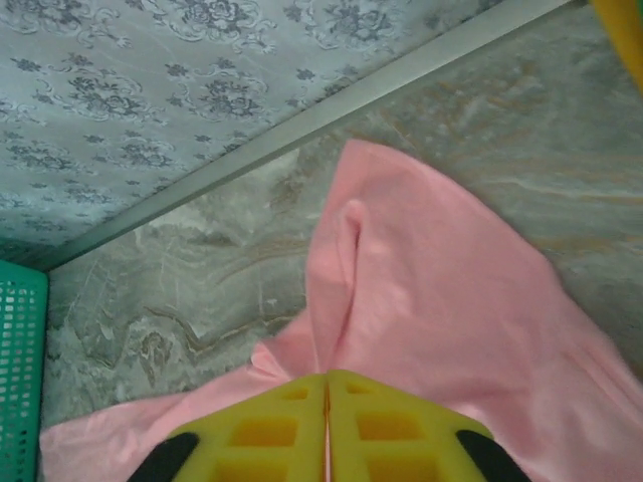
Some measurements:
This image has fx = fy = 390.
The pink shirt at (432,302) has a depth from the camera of 0.215m.
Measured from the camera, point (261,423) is 0.072m away.
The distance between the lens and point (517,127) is 0.201m.
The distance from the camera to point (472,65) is 0.221m.
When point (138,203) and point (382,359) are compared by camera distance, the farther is point (138,203).
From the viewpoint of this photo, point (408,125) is 0.240m away.
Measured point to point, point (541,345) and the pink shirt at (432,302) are 0.056m apart.
